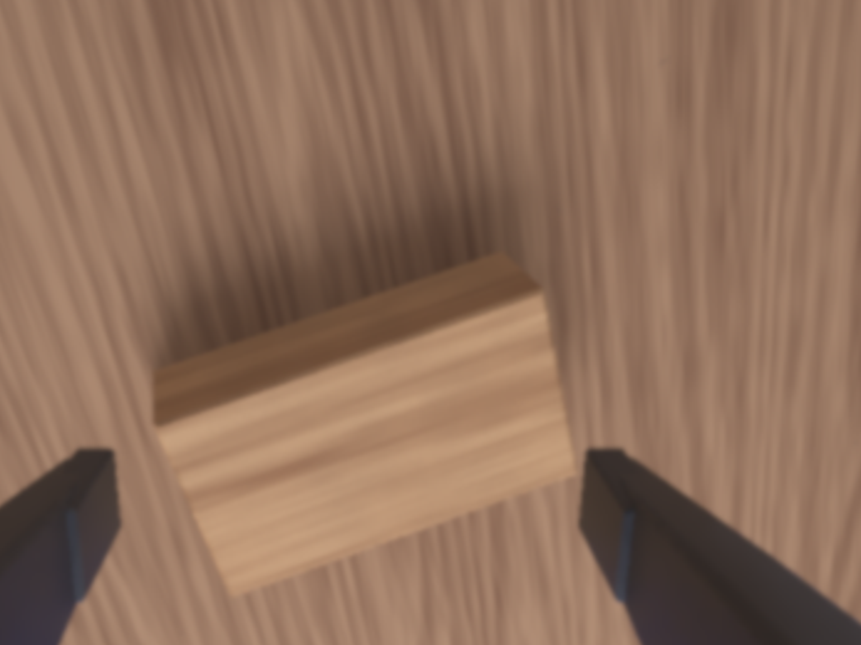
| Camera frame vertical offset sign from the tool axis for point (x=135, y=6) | up |
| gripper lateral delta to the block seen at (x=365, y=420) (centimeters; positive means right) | +0.5 |
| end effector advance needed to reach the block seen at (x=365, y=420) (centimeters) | 9.3 |
